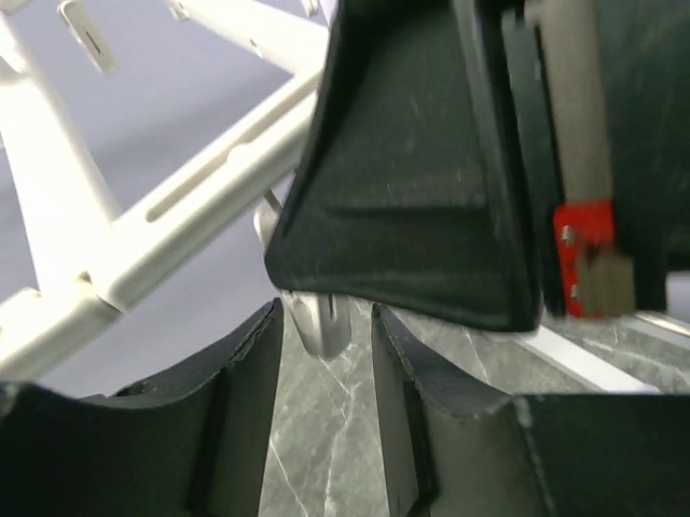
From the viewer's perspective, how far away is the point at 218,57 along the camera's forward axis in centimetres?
50.8

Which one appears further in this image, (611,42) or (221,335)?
(221,335)

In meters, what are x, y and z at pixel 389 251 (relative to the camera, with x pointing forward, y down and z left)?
(0.095, -0.002, -0.010)

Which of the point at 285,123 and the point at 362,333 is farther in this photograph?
the point at 362,333

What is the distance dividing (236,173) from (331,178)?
0.083ft

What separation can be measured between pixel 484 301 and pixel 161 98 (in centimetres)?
50.5

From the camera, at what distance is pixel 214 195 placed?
0.346ft

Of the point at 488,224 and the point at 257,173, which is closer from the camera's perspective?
the point at 488,224

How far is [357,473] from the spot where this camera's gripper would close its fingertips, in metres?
0.398

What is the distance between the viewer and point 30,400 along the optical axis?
35 mm

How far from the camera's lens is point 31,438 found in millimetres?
35

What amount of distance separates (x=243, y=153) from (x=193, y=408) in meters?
0.069

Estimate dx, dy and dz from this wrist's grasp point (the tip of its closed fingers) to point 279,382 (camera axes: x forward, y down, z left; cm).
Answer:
(45.7, 15.7, 8.6)

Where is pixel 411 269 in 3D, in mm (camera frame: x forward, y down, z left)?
(92, 2, -15)

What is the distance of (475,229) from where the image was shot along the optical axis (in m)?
0.079

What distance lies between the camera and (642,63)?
47mm

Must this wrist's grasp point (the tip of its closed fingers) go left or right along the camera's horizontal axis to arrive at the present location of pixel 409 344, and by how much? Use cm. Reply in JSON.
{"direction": "right", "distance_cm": 2.2}

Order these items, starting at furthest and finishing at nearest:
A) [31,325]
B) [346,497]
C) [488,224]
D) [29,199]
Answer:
1. [346,497]
2. [29,199]
3. [31,325]
4. [488,224]

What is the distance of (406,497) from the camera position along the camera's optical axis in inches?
2.85

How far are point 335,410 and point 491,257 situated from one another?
0.506 m

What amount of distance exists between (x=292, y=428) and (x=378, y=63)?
0.534 meters

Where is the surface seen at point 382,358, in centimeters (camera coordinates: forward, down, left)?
(10.8, 2.5, -1.0)

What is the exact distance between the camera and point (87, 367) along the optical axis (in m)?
0.519

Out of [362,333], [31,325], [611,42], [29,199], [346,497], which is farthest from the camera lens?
[362,333]

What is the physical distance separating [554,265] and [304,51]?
10.2cm

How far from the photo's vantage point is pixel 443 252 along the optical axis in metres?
0.085

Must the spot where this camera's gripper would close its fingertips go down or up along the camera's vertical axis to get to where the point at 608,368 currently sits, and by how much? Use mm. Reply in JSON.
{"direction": "down", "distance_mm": 96}
